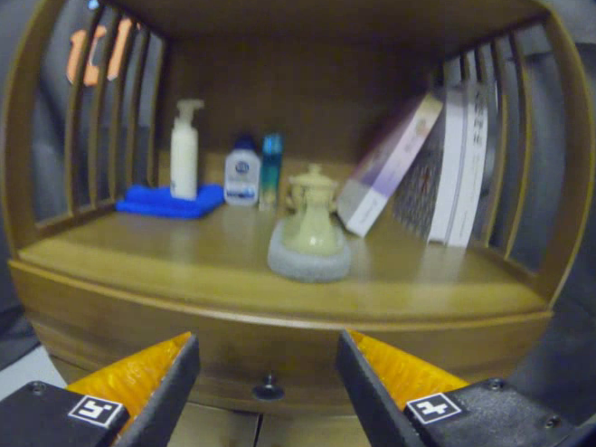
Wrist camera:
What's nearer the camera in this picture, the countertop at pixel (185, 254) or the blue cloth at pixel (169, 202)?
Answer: the countertop
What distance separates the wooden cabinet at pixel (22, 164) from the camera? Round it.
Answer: about 18 centimetres
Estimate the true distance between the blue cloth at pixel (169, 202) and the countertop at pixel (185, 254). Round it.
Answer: about 16 centimetres
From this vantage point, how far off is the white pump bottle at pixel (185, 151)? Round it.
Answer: about 44 centimetres
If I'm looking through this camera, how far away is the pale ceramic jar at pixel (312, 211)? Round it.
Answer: about 27 centimetres
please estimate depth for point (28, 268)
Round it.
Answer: about 18 centimetres
